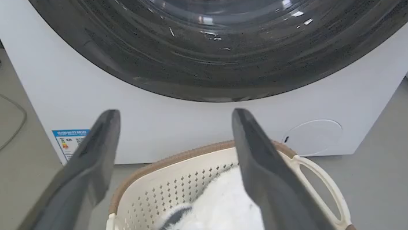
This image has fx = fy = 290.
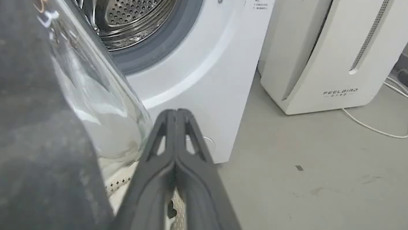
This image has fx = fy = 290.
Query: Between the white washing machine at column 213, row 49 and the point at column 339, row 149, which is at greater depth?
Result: The point at column 339, row 149.
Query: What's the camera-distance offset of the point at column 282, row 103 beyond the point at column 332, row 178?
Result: 7.5 inches.
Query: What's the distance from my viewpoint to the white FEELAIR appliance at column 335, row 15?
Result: 30.7 inches.
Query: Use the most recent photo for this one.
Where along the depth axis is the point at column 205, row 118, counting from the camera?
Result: 25.7 inches.
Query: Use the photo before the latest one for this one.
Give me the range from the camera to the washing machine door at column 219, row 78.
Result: 15.4 inches.
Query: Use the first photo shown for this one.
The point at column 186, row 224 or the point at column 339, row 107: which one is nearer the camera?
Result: The point at column 186, row 224.
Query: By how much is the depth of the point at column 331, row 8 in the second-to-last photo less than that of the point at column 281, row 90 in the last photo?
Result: 26.8 inches.
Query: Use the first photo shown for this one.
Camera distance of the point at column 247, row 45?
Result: 14.7 inches.
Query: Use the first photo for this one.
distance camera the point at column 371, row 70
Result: 17.9 inches.
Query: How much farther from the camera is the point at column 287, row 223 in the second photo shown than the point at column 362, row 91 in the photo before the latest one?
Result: 8.6 inches.
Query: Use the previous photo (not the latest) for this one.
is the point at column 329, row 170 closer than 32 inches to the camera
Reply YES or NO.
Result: YES.
